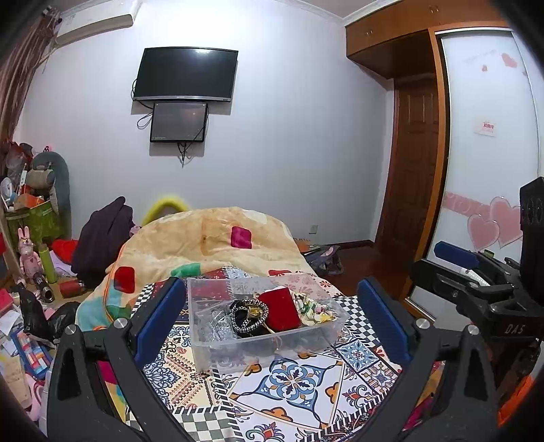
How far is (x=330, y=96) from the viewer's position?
1.607 meters

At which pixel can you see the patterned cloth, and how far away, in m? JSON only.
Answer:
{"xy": [292, 380], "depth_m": 0.243}

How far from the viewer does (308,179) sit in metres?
1.783

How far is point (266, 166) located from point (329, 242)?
104.1cm

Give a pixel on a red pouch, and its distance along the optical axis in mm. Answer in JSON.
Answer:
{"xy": [280, 309], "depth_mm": 311}

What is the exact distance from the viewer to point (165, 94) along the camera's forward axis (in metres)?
1.096

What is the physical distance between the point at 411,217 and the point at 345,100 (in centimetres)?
130.4

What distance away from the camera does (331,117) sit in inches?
65.97

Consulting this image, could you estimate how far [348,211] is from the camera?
206.9 centimetres

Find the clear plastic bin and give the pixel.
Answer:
(211, 354)

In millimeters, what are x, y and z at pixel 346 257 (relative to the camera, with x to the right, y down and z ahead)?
(767, 390, 2036)

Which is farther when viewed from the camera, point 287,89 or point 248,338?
point 287,89

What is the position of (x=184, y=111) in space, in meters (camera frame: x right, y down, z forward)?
(-0.595, -0.733, 1.193)

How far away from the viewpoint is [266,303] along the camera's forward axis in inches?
12.40

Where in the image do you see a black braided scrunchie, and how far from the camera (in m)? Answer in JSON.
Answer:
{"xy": [248, 316], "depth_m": 0.293}

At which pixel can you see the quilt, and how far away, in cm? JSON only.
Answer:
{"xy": [217, 234], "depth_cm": 75.9}

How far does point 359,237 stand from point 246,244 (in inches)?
72.52

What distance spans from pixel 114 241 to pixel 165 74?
1.173m

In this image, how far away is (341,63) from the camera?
5.025 feet

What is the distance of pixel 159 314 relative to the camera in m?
0.079

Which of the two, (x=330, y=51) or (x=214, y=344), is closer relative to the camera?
(x=214, y=344)

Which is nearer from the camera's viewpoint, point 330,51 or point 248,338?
point 248,338
